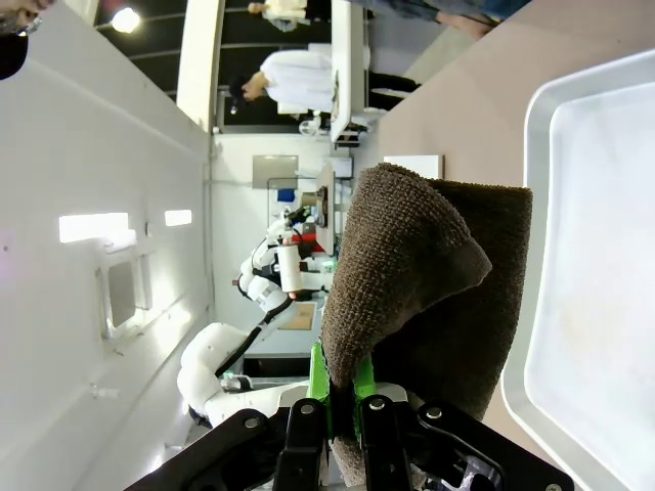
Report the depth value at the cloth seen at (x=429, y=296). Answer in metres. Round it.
0.12m
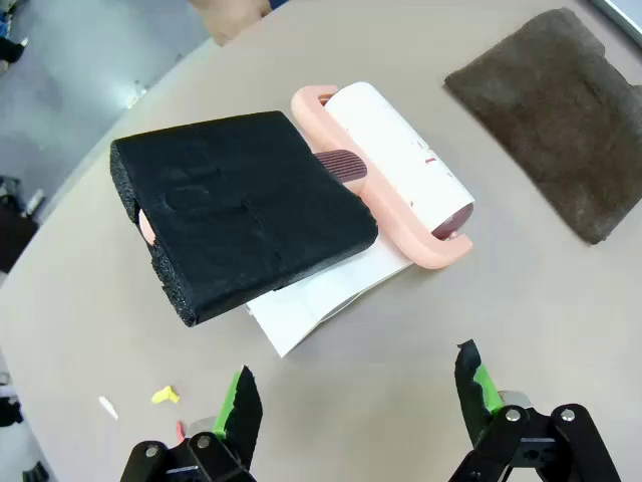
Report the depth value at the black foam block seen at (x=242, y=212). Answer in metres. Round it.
0.13m
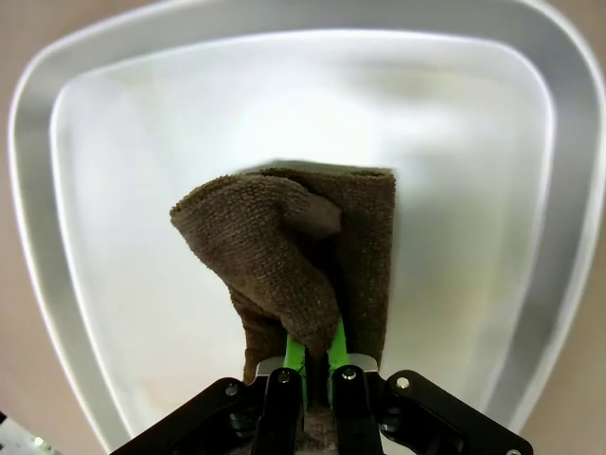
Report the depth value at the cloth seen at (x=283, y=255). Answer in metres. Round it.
0.12m
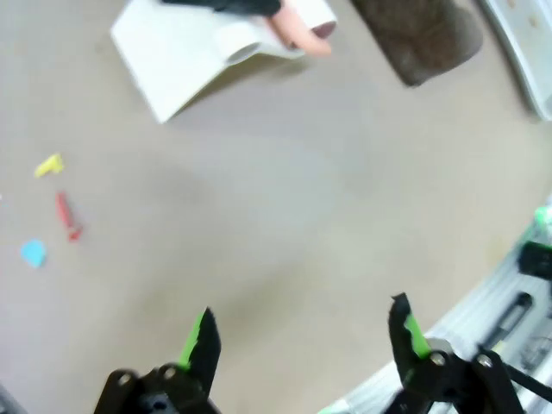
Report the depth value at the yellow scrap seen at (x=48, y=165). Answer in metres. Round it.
0.21m
